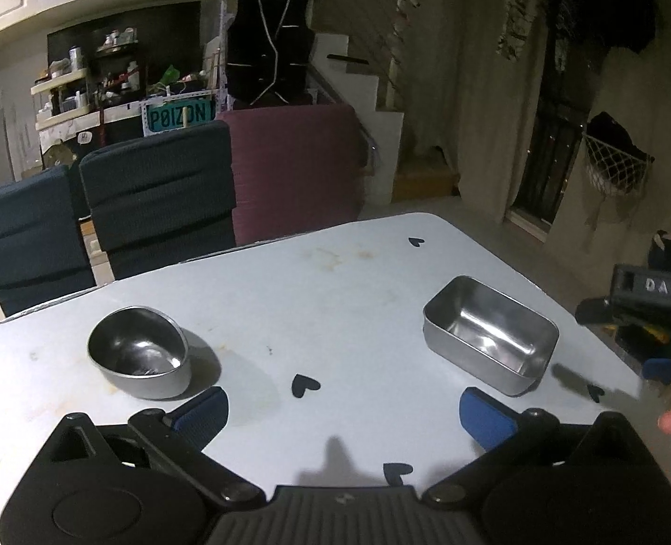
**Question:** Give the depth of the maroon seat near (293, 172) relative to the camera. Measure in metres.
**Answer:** 1.74

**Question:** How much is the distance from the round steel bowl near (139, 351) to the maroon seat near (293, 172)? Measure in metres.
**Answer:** 1.55

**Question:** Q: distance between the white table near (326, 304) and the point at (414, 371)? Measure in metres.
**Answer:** 0.13

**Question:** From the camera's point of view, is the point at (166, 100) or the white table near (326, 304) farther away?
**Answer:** point at (166, 100)

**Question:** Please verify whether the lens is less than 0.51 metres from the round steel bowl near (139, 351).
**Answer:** yep

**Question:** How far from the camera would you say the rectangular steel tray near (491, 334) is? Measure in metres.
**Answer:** 0.37

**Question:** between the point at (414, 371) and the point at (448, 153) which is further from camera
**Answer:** point at (448, 153)

